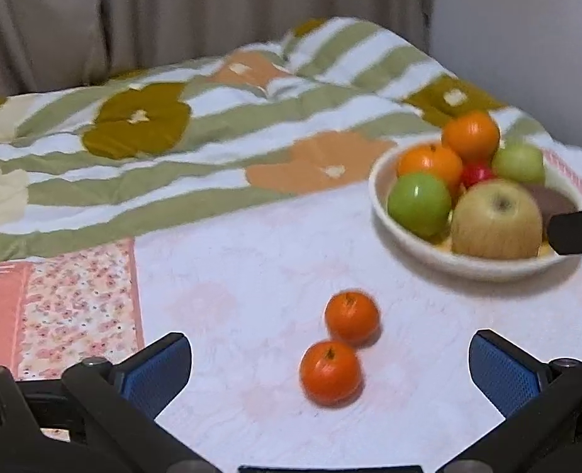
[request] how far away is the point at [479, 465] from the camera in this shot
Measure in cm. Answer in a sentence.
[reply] The point at [479, 465] sits 6.1 centimeters from the camera.
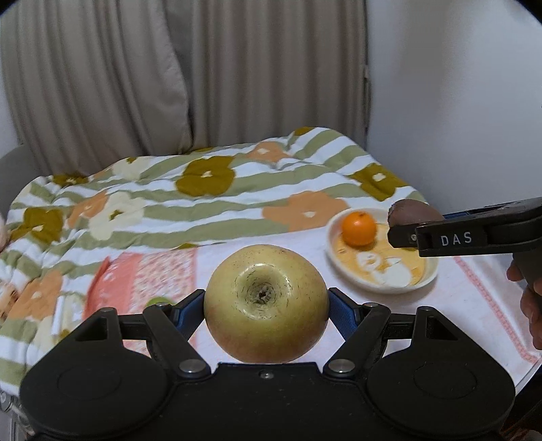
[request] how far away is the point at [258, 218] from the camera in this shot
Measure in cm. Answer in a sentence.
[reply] The point at [258, 218] sits 78.1 centimeters from the camera.
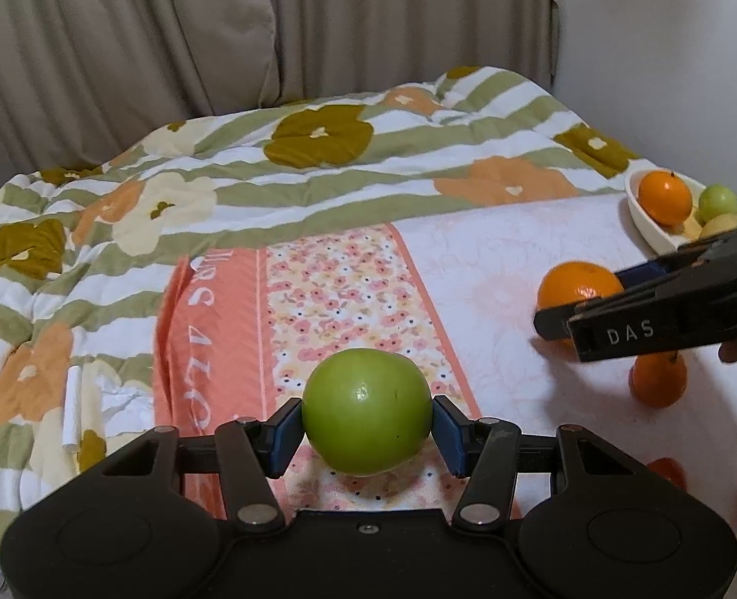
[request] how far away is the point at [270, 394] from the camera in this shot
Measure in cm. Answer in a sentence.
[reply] The point at [270, 394] sits 20.8 centimeters from the camera.
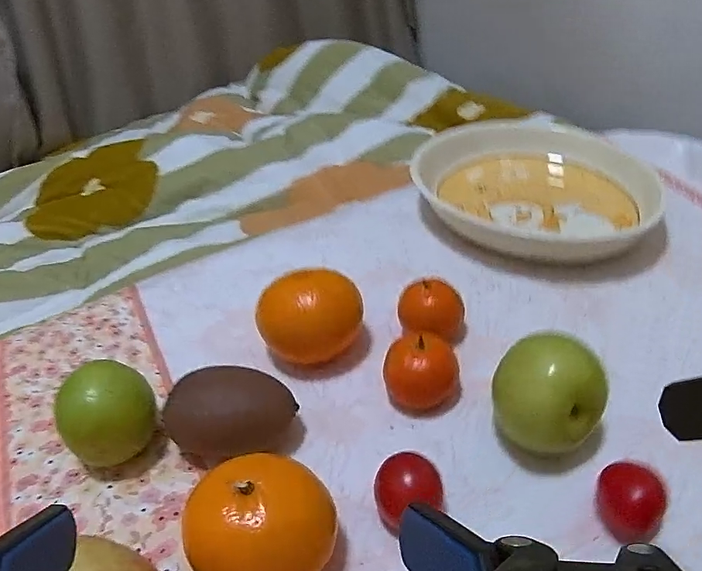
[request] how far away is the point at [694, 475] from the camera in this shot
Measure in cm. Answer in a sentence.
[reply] The point at [694, 475] sits 23.8 centimeters from the camera.
